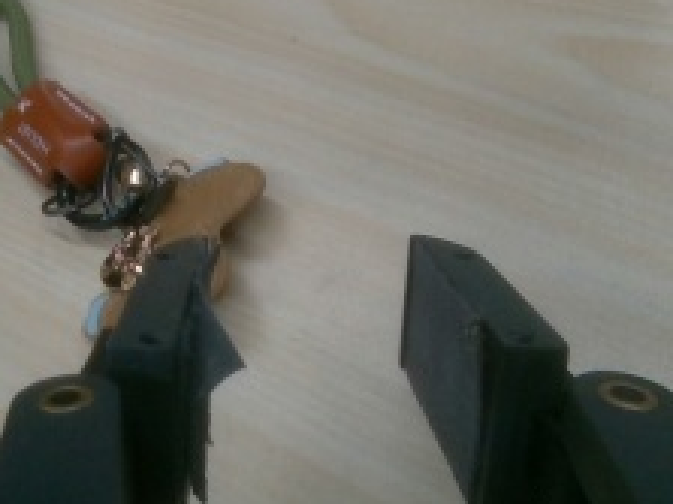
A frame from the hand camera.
which one is more distant the spot at 668,242 or the spot at 19,448
Answer: the spot at 668,242
The spot at 580,209 — depth?
Answer: roughly 6 inches
Tell me how far into the scene the spot at 25,300 sits, measured from the camera.
Answer: roughly 6 inches
what is distance of the spot at 149,466 to the camera
Answer: roughly 3 inches
Let me know the depth of the spot at 330,261.
Answer: roughly 6 inches
What's the depth to the spot at 375,143?
Answer: roughly 7 inches
